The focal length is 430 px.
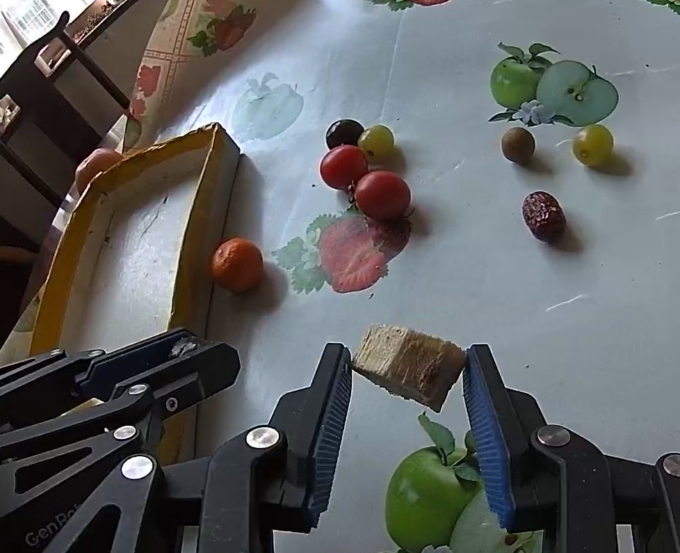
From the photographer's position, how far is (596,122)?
22.3cm

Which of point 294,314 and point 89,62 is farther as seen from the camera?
point 89,62

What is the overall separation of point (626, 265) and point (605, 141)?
0.247 ft

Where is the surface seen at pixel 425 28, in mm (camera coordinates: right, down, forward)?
(67, -210, 314)

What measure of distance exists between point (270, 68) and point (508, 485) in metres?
0.424

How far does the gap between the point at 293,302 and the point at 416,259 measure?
8.0cm

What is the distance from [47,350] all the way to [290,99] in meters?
0.323

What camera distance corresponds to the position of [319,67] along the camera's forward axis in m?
0.359

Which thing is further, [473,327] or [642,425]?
[473,327]

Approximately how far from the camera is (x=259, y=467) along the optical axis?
0.250ft

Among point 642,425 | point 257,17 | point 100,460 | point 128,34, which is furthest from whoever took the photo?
point 128,34

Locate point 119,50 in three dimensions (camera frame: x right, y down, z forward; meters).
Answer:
(-0.739, -0.692, 1.103)

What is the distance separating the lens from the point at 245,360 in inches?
10.19

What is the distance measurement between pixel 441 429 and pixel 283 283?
0.139 meters

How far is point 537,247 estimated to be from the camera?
8.17 inches

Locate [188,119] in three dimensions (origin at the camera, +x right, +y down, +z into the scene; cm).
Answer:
(-17.9, -17.3, 44.5)

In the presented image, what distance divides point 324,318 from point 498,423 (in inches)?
6.77

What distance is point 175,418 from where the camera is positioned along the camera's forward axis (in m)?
0.231

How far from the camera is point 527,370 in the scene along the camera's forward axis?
179 mm

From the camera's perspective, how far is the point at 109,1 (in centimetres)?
102.9

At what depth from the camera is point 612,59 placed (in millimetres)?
231

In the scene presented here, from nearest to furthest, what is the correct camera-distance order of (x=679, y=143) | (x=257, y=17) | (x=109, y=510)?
(x=109, y=510) < (x=679, y=143) < (x=257, y=17)

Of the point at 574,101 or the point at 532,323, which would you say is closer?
the point at 532,323
